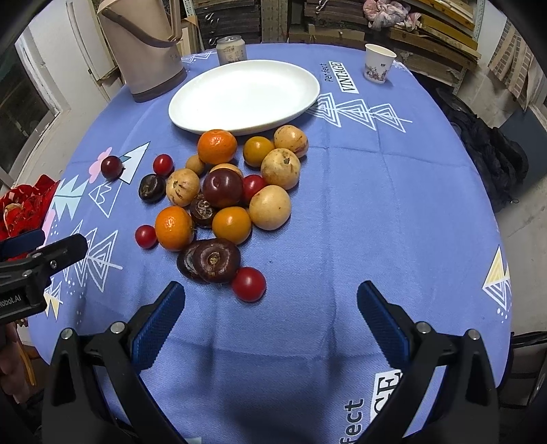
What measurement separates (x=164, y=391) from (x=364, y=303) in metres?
0.22

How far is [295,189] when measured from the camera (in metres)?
0.24

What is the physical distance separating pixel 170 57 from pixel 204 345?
56.4 centimetres

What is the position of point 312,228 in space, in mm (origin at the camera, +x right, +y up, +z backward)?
(45, -4, -221)

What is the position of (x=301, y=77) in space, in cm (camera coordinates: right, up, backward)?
(5.9, 27.8, -32.0)

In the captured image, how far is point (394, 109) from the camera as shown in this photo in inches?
12.10

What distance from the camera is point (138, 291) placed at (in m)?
0.20

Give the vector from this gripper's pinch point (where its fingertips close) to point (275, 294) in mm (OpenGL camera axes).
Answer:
(4, -30, -66)

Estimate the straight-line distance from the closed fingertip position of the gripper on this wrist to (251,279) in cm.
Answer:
5.3

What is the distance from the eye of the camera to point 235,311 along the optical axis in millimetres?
190

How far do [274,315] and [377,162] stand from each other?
0.23m

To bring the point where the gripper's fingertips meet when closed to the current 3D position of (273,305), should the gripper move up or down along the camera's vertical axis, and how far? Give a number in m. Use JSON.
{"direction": "down", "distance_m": 0.040}

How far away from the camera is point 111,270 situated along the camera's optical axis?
214mm

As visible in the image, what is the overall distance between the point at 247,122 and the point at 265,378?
13.01 inches

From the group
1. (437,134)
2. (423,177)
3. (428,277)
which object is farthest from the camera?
(437,134)

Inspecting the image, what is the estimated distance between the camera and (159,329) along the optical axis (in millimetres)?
77

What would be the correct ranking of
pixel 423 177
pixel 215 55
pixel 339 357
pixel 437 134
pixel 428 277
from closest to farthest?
pixel 339 357 → pixel 428 277 → pixel 423 177 → pixel 437 134 → pixel 215 55

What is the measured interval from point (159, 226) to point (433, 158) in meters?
0.40

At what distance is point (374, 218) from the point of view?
22.0cm

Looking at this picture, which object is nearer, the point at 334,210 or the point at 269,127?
the point at 334,210

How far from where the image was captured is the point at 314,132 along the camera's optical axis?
282 millimetres

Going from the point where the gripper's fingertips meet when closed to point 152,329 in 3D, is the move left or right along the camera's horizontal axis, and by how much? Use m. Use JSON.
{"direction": "left", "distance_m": 0.051}

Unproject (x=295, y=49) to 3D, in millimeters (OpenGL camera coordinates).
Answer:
(74, 506, -442)

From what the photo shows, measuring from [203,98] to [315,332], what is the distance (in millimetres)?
415

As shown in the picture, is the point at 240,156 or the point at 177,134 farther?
the point at 177,134

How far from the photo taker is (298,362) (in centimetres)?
16.4

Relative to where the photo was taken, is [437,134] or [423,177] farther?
[437,134]
